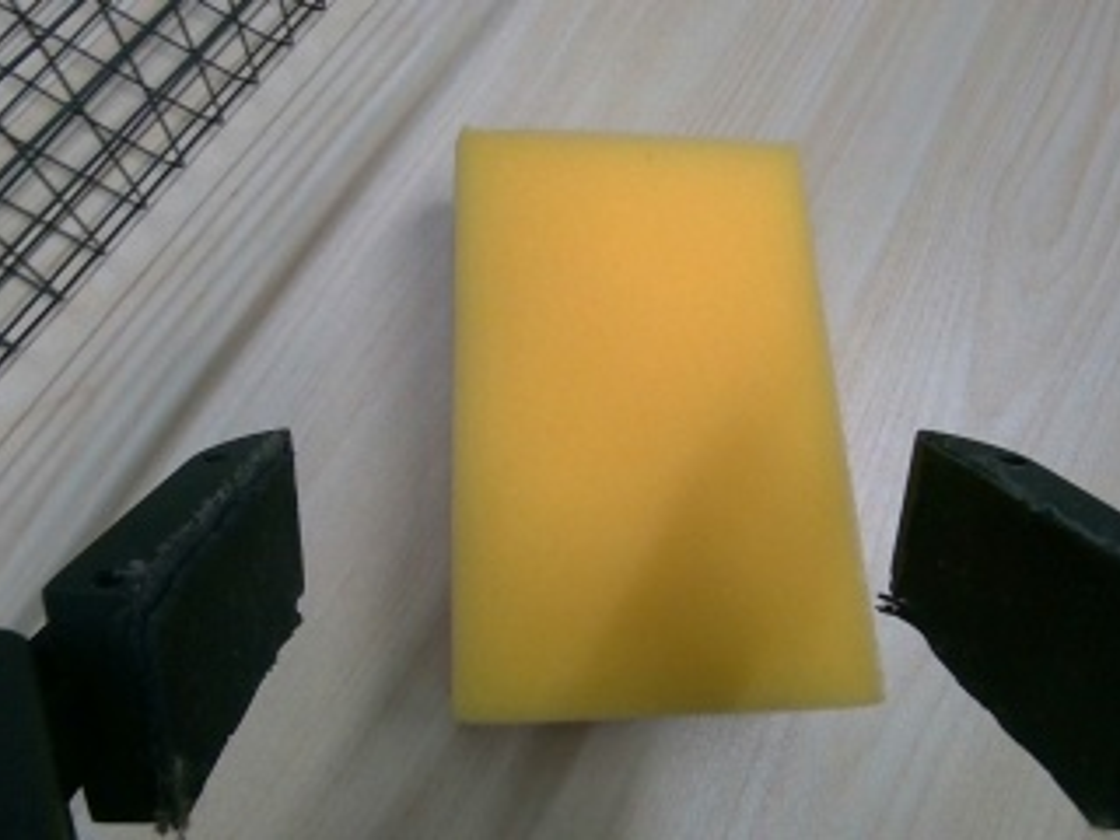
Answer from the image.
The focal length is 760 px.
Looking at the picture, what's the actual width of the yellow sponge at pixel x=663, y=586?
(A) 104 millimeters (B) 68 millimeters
B
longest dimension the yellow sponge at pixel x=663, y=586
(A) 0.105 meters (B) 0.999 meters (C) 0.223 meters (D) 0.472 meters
A
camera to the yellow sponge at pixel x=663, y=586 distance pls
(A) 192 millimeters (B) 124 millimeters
B
